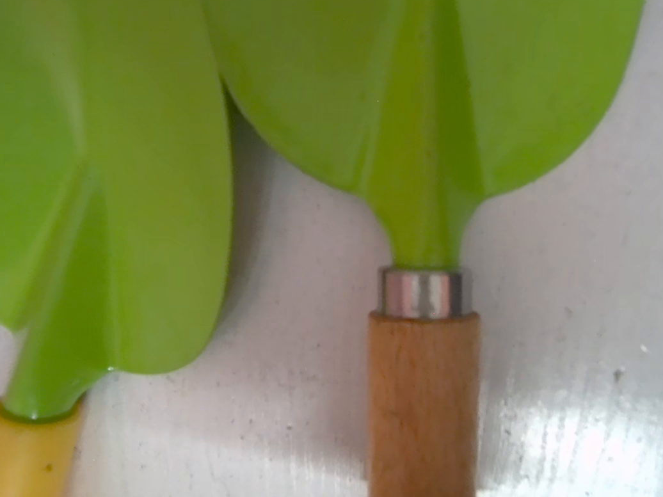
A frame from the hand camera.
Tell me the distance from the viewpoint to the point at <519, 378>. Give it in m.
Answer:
0.088 metres.
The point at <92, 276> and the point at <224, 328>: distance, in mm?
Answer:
28 millimetres.
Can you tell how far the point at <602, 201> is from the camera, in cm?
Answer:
7.7 centimetres.
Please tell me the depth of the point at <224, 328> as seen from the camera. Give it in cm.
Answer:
10.4 centimetres.
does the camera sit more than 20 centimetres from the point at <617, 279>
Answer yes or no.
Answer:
No.
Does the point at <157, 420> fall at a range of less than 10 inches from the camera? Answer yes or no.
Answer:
Yes.
